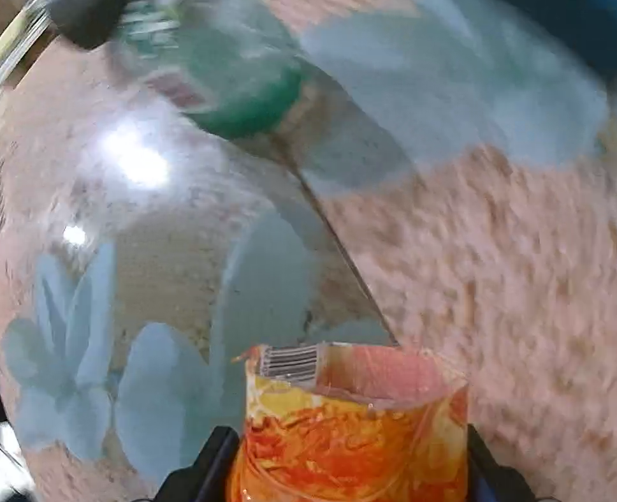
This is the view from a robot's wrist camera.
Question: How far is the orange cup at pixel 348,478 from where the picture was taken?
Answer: Roughly 6.6 cm.

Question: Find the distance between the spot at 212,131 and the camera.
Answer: Roughly 18.5 cm.

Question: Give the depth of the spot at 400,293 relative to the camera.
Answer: Roughly 15.8 cm.

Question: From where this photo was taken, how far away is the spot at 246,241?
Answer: Roughly 18.7 cm.

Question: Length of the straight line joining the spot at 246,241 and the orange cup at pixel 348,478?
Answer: Roughly 13.5 cm.

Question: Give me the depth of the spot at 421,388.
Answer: Roughly 8.1 cm.

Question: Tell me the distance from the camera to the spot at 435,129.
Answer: Roughly 16.5 cm.

